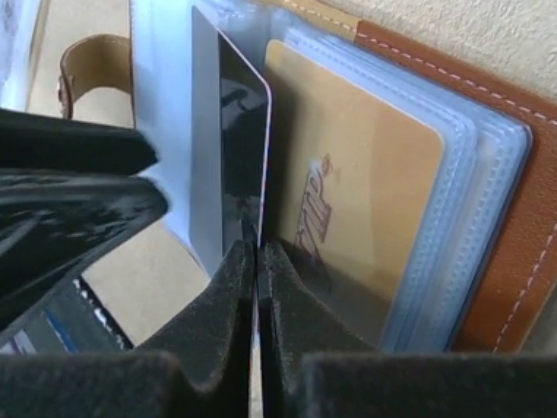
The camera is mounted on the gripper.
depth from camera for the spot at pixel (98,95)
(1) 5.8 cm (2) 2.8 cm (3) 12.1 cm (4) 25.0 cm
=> 4
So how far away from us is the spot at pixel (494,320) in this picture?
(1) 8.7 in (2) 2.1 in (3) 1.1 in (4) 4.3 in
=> 4
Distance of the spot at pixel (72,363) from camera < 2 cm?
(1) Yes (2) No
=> 2
